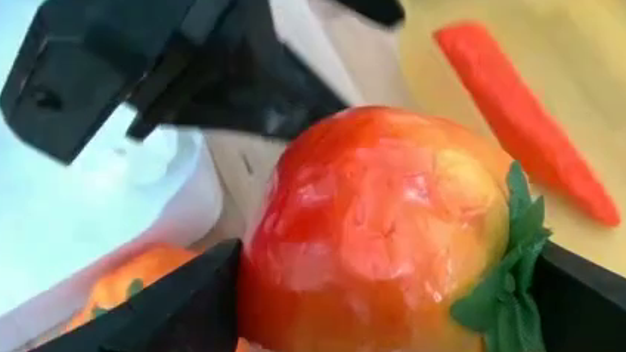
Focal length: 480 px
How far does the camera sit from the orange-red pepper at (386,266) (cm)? That's 7.9cm.
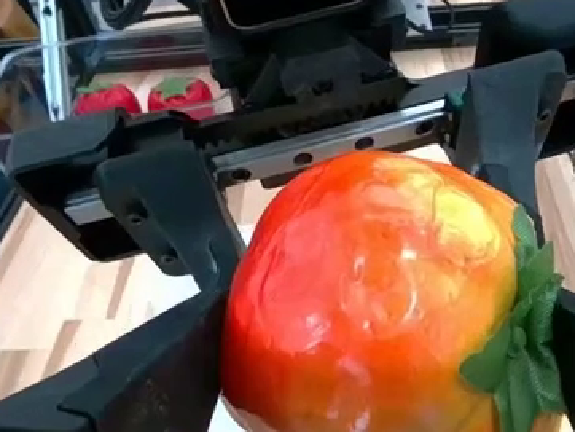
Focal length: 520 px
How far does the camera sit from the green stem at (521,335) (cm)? That's 8.4cm.
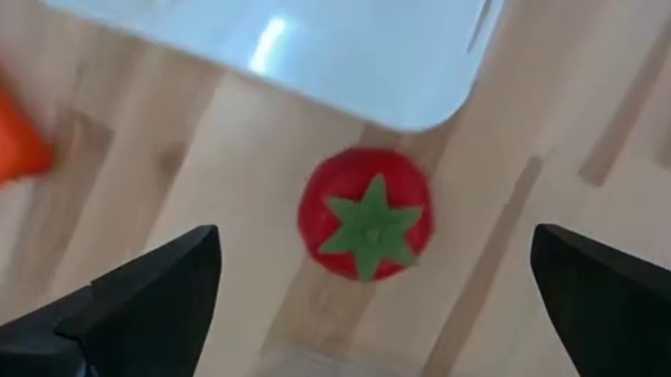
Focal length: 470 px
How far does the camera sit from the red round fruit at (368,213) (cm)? That's 20.6cm.
